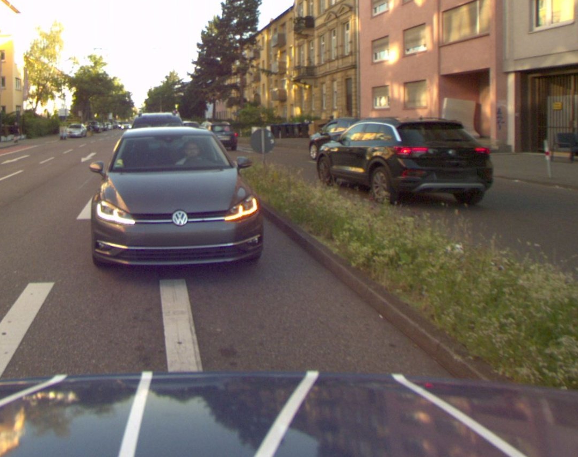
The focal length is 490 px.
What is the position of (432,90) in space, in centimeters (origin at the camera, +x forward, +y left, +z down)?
(2640, -672, -696)

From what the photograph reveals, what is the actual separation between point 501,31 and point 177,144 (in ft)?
62.2

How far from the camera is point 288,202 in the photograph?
7.68 m

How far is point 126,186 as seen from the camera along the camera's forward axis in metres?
5.25

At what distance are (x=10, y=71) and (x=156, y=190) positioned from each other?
4890 centimetres

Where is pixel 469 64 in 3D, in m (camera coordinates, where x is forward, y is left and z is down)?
(23.06, -7.34, -7.13)

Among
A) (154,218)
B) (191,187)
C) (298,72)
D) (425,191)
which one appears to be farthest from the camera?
(298,72)

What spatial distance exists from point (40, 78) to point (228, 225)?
5511cm

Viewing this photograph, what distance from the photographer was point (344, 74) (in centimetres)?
3525

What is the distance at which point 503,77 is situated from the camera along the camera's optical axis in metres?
21.5

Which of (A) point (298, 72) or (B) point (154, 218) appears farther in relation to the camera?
(A) point (298, 72)

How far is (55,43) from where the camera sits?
48.1 meters

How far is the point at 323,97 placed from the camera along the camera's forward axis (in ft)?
133

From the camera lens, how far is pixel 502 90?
21.6 metres

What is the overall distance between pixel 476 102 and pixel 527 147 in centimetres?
459

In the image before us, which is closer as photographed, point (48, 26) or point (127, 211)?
point (127, 211)

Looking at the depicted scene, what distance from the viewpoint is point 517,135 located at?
21.8 m

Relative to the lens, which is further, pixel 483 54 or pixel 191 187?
pixel 483 54

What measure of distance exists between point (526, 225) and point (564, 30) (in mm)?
12750

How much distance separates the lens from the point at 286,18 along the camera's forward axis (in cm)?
4733

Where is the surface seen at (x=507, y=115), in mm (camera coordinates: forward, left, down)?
(21842, -8086, -4611)

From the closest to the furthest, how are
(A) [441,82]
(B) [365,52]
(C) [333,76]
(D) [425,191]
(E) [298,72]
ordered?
(D) [425,191] < (A) [441,82] < (B) [365,52] < (C) [333,76] < (E) [298,72]

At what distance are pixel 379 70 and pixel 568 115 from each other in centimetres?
1289
